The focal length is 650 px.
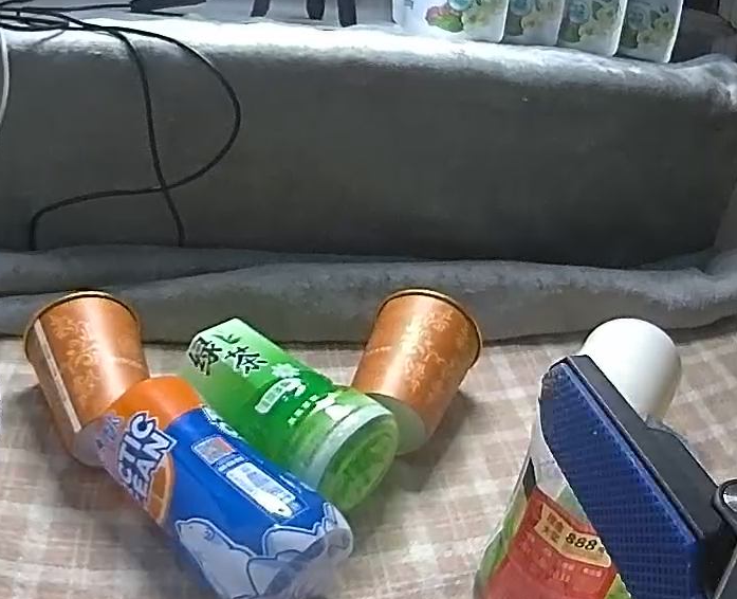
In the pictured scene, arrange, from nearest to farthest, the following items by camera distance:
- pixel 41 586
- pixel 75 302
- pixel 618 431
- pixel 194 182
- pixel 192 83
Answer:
pixel 618 431
pixel 41 586
pixel 75 302
pixel 192 83
pixel 194 182

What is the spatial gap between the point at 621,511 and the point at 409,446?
0.284 metres

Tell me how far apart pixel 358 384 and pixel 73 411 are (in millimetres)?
155

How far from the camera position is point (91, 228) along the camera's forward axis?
42.6 centimetres

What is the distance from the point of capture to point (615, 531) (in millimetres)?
89

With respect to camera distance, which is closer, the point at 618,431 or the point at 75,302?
the point at 618,431

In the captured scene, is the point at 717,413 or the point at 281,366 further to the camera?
the point at 717,413

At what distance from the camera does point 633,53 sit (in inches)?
22.93

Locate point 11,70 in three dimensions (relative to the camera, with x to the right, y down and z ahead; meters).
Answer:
(-0.230, -0.142, 0.355)

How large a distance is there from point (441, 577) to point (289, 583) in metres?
0.094

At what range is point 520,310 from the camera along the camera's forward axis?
0.482 meters

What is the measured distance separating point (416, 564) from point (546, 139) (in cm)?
31.5

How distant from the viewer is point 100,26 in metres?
0.373

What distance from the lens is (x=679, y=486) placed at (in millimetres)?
81

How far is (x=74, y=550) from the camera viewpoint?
28.5cm

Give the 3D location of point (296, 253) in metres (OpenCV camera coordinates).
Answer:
(-0.052, -0.033, 0.469)

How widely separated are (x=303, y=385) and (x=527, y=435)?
163mm

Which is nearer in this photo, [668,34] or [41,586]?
[41,586]

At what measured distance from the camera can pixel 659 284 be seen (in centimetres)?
50.3

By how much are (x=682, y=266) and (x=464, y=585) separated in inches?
14.88

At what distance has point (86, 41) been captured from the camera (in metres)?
0.364

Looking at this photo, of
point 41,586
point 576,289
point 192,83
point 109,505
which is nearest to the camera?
point 41,586

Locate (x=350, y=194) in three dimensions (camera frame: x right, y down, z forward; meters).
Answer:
(-0.013, -0.074, 0.457)
